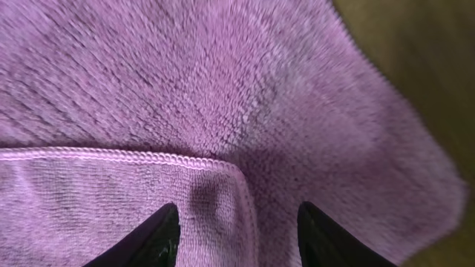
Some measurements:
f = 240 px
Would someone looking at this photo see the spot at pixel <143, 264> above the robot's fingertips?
no
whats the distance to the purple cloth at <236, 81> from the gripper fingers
6 cm
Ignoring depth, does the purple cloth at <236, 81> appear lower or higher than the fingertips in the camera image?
higher
